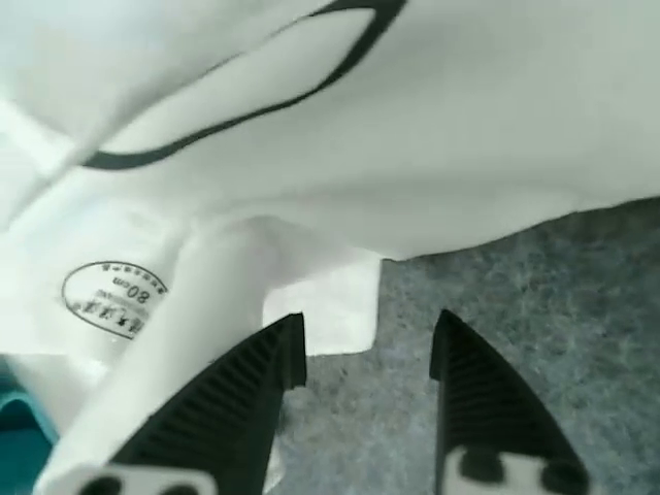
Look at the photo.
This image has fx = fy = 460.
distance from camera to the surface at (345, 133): 134 millimeters
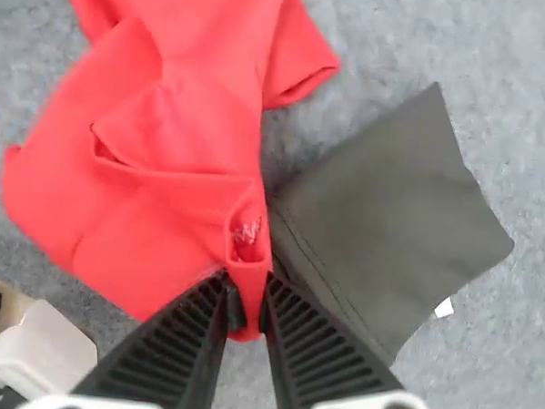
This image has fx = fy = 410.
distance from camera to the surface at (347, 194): 269 millimeters
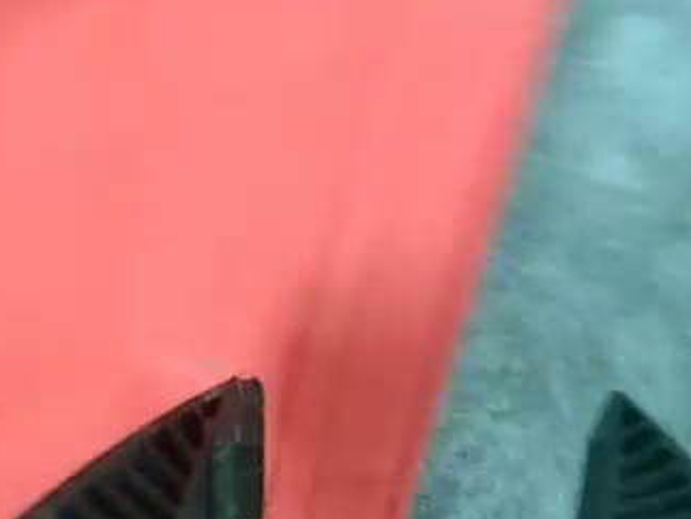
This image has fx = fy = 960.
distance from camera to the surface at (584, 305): 174 millimeters
